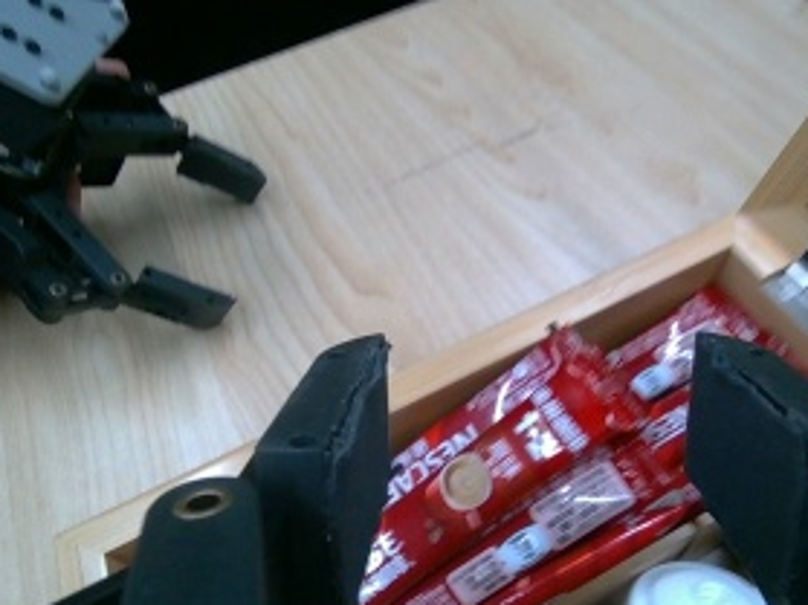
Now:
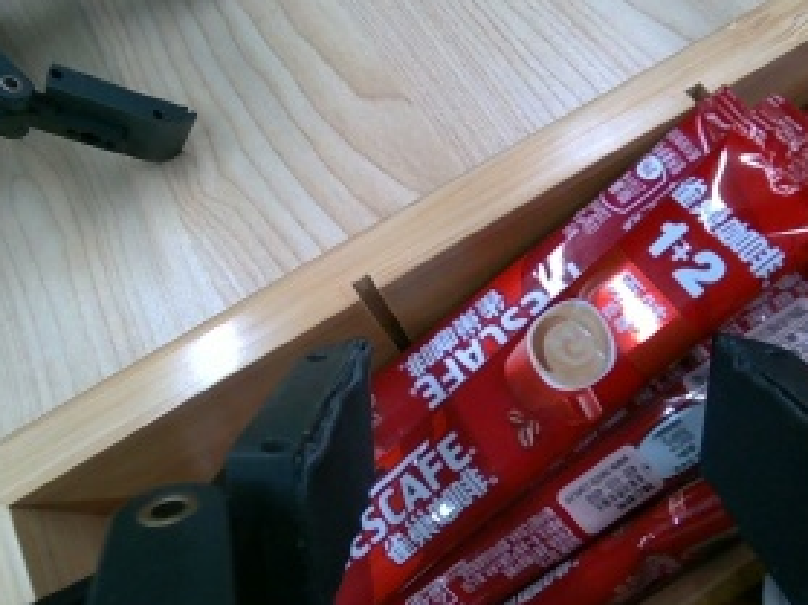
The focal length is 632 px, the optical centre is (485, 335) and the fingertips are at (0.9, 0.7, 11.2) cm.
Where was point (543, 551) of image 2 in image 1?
out of view
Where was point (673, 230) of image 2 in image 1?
[530, 417]
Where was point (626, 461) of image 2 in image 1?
[491, 558]
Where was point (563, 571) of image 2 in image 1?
out of view
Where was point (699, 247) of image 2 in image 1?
[543, 429]
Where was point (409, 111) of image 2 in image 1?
[391, 305]
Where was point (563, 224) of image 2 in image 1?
[470, 402]
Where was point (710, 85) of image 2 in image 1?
[562, 324]
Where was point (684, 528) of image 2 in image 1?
[526, 598]
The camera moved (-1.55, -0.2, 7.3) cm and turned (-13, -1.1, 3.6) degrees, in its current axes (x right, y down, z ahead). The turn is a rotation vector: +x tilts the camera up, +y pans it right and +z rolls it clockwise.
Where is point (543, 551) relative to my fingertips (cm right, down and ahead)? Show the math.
In image 1: out of view, so can't triangulate
Depth ≈ 10.9 cm
Right of the camera = (x - centre x) * depth / focal length = (543 - 485) * 10.9 / 632 = 1.0 cm
Down from the camera = (y - centre y) * depth / focal length = (551 - 335) * 10.9 / 632 = 3.7 cm
From the fingertips = (right, down, depth) - fingertips = (1.0, 3.7, 10.9) - (0.9, 0.7, 11.2) = (0.1, 3.0, -0.3) cm
Would the fingertips close on that exact spot? no
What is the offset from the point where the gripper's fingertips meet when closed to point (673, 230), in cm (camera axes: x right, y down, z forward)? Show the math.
In image 1: (530, 417)
Lens distortion: small
Corrected for the turn = (530, 417) rotated by (13, 1.1, -3.6) degrees = (543, 270)
Shift in x = 543 - 673 = -130 px
Pixels from centre = 543 - 485 = 58 px
Depth = (focal length * move right - pixels from centre * move ahead) / shift = (632 * (-1.55) - 58 * 7.3) / (-130) = (-979.6 - 423.4) / (-130) = -1403 / (-130) = 10.8 cm
Right of the camera = (x - centre x) * depth / focal length = (673 - 485) * 10.8 / 632 = 3.2 cm
Down from the camera = (y - centre y) * depth / focal length = (230 - 335) * 10.8 / 632 = -1.8 cm
From the fingertips = (right, down, depth) - fingertips = (3.2, -1.8, 10.8) - (0.9, 0.7, 11.2) = (2.3, -2.5, -0.4) cm
Would the fingertips close on that exact spot? no
